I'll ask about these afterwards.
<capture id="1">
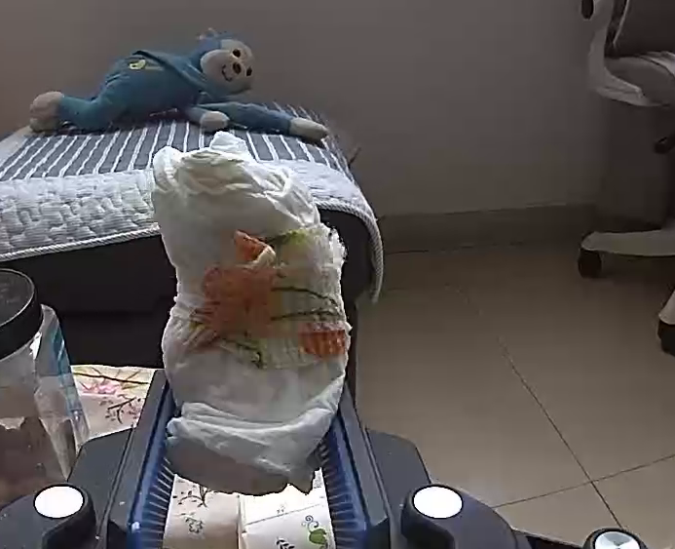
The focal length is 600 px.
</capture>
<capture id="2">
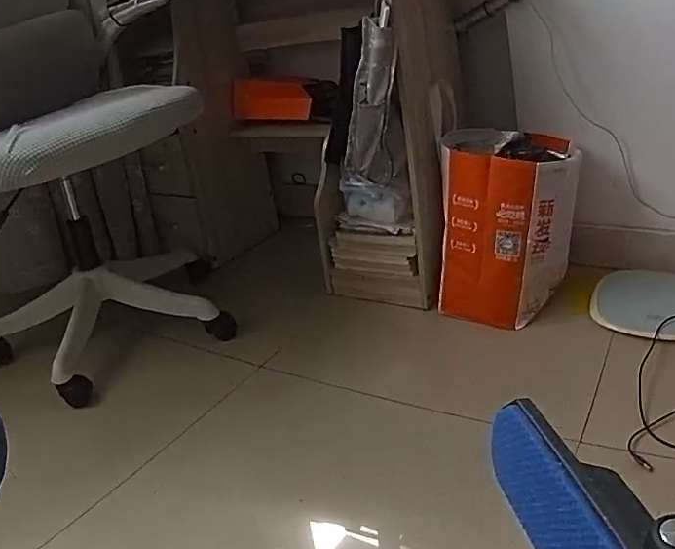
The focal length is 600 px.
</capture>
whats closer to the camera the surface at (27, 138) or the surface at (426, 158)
surface at (27, 138)
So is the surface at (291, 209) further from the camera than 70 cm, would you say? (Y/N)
Y
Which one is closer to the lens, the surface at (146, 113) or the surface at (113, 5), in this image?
surface at (146, 113)
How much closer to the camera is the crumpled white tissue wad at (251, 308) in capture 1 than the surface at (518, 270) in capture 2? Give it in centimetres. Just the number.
94.4
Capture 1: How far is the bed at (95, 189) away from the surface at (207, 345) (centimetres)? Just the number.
57.9
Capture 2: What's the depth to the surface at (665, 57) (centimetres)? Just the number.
98.3
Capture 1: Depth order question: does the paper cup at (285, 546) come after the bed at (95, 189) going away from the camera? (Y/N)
N
